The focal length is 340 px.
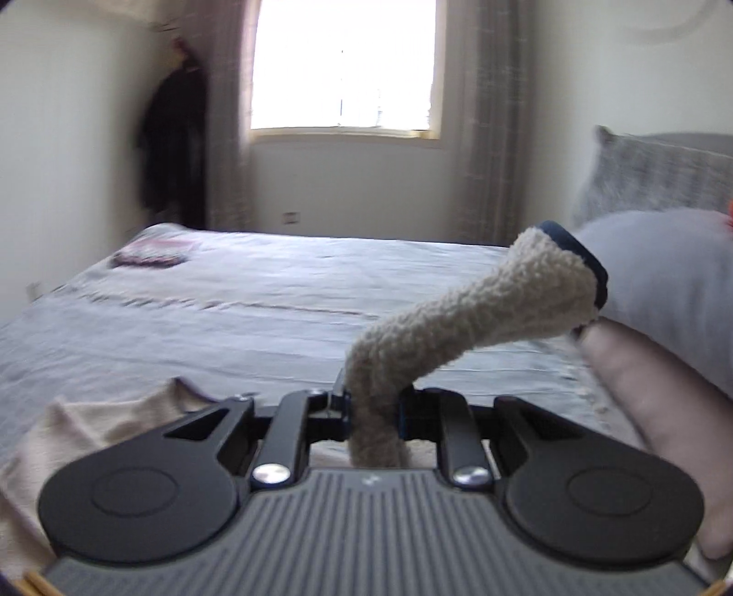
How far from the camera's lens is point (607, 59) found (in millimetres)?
1017

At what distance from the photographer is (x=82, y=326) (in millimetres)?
594

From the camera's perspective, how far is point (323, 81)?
204.0 cm

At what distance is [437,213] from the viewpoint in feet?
7.387

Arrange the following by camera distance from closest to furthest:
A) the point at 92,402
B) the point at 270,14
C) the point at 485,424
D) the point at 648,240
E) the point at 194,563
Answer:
1. the point at 194,563
2. the point at 485,424
3. the point at 92,402
4. the point at 648,240
5. the point at 270,14

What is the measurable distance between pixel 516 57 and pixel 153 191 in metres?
2.615

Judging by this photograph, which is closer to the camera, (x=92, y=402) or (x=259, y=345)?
(x=92, y=402)

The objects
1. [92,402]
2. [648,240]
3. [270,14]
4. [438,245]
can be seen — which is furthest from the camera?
[270,14]

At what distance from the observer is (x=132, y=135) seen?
1.598 meters

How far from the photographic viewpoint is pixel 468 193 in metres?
2.073

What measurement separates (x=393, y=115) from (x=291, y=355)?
6.920ft

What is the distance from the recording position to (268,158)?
211.8cm

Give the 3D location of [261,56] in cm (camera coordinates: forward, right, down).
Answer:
(192.0, -80.4, -173.9)

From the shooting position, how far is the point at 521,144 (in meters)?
1.996

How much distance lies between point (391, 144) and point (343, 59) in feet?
2.465

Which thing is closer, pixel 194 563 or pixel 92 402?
pixel 194 563

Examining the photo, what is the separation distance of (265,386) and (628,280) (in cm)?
61.9

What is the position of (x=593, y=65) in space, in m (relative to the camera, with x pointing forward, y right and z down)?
(1.143, 1.122, -1.172)

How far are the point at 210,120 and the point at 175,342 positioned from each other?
6.226ft

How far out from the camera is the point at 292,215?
2.276 m

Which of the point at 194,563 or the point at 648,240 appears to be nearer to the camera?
the point at 194,563

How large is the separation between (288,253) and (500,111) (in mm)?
1701

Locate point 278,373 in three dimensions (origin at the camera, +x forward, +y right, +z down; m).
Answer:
(0.541, -0.155, 0.129)
